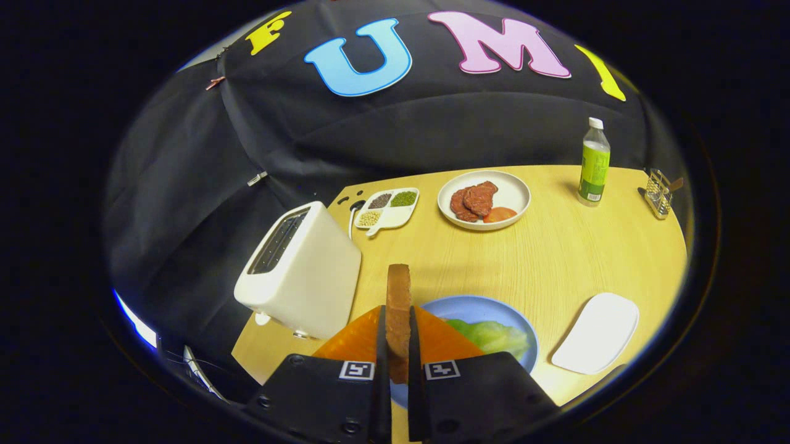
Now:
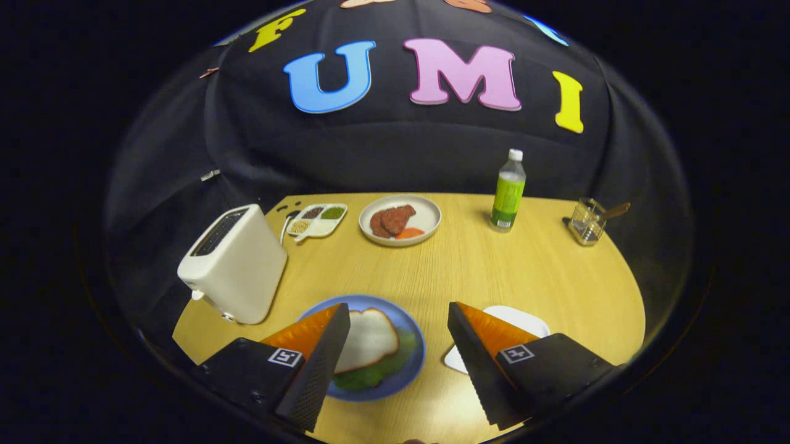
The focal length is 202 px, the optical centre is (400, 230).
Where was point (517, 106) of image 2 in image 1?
[567, 74]
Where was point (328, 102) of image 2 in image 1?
[370, 82]
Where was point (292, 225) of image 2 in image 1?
[359, 217]
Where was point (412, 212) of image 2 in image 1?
[494, 189]
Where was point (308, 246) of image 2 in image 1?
[383, 239]
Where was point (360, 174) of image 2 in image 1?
[425, 154]
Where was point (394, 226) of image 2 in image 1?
[480, 206]
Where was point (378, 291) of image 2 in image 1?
[476, 286]
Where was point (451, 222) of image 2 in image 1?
[539, 197]
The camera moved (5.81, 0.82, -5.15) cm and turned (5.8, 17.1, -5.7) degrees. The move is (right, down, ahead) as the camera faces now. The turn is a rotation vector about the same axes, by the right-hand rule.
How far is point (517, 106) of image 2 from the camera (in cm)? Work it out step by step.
Match in image 1: (567, 74)
Lens distortion: too large to triangulate
Depth ≈ 44.3 cm
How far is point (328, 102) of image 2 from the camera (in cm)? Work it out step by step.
Match in image 1: (370, 82)
Lens distortion: too large to triangulate
Depth ≈ 49.9 cm
